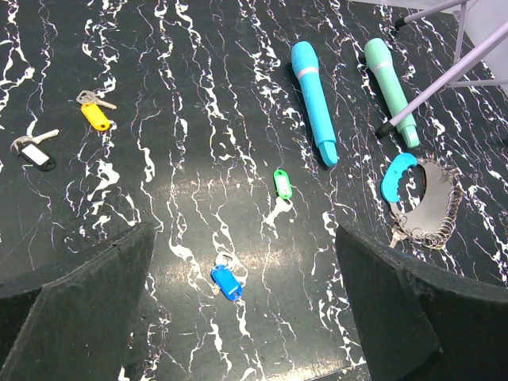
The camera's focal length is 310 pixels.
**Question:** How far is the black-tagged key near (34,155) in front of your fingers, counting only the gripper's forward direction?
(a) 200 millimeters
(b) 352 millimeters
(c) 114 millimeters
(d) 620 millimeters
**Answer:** a

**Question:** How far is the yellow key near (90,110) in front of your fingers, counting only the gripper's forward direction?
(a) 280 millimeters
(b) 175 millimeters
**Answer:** a

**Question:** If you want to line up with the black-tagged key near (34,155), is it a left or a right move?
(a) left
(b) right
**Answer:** a

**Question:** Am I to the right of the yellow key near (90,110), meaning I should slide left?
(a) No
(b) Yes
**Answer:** b

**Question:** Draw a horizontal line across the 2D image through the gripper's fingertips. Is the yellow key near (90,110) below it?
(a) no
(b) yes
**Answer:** a

